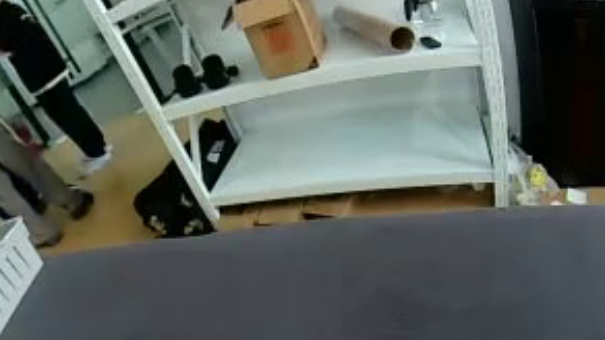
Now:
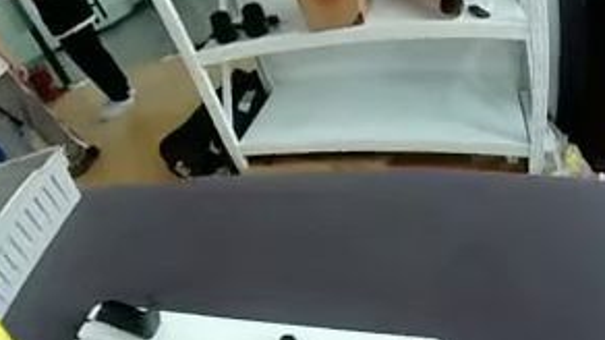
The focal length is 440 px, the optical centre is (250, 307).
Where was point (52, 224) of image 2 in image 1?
[17, 292]
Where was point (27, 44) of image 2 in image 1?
[6, 101]
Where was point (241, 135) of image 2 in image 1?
[211, 187]
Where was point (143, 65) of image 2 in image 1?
[118, 119]
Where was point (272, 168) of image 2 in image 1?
[241, 218]
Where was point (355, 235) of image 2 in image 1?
[273, 289]
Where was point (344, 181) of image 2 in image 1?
[268, 237]
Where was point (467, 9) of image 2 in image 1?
[418, 41]
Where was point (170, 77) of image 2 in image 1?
[143, 132]
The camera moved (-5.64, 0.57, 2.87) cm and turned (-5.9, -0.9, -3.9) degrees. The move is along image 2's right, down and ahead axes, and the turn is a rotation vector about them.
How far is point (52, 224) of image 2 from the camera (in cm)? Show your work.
Match in image 1: (17, 292)
Lens distortion: too large to triangulate
Estimated depth ≈ 51.3 cm
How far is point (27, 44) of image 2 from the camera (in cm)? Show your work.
Match in image 1: (6, 101)
Lens distortion: too large to triangulate
Estimated depth ≈ 350.4 cm
